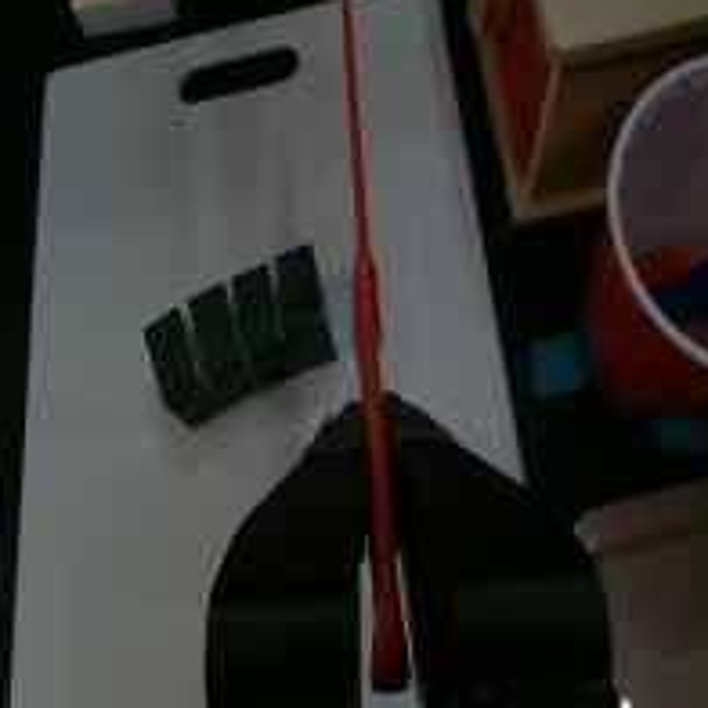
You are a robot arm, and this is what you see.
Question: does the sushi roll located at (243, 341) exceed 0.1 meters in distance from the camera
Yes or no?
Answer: Yes.

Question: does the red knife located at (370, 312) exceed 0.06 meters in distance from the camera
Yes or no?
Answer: Yes.

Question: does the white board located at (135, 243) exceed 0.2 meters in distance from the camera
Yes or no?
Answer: Yes.

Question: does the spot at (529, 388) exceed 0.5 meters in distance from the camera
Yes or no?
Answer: No.

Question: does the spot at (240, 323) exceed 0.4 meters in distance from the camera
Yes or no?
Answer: No.

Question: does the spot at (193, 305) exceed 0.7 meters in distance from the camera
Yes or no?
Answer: No.

